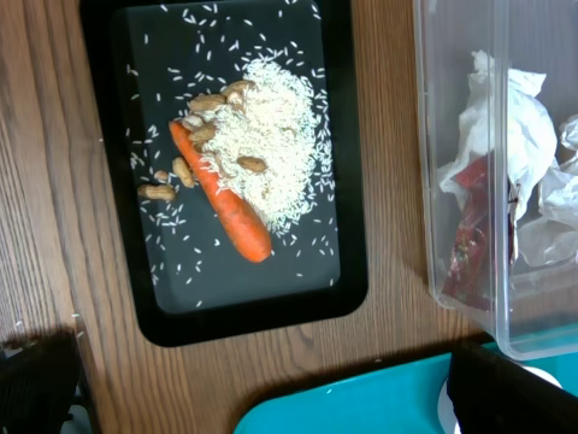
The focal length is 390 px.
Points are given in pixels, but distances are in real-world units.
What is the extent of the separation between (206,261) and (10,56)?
0.693 ft

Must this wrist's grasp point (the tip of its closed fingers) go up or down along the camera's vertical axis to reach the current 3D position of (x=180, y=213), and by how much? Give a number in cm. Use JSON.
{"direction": "up", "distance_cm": 3.6}

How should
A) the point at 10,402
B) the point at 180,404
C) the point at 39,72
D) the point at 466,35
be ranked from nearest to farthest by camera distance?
the point at 10,402 → the point at 39,72 → the point at 466,35 → the point at 180,404

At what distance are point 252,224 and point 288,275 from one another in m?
0.065

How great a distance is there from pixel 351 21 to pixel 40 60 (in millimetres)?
240

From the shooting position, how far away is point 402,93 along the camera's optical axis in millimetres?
344

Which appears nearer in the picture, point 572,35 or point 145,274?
point 145,274

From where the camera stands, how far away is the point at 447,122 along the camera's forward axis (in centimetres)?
33.7

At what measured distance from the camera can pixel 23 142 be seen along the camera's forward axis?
0.281 m

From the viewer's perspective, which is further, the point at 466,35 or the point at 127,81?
the point at 466,35

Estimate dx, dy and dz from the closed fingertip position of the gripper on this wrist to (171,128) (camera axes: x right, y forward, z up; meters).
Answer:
(-0.083, 0.199, 0.102)

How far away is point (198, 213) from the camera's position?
0.319 m

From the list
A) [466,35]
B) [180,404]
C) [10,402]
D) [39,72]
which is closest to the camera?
[10,402]

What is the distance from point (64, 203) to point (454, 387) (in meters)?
0.299

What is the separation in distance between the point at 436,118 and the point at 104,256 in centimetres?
30.2

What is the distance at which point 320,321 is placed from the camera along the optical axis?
1.176ft

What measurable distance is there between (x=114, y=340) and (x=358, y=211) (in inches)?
9.40

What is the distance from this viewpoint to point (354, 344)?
37.8 cm

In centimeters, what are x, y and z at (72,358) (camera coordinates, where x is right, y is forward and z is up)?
(-5.2, 9.1, -3.4)

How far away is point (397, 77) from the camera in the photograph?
13.42 inches

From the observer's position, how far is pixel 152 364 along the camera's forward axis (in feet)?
1.105

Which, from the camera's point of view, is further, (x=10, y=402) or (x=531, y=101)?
(x=531, y=101)

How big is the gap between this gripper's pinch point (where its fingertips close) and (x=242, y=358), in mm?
280

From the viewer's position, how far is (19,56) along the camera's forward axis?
271 mm

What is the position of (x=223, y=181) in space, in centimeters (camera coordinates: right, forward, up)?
(-5.1, 29.8, 2.7)

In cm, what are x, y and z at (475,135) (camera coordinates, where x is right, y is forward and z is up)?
(14.6, 31.7, 6.4)

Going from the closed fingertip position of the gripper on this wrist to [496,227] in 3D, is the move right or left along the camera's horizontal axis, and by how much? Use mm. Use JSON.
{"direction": "right", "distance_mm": 145}
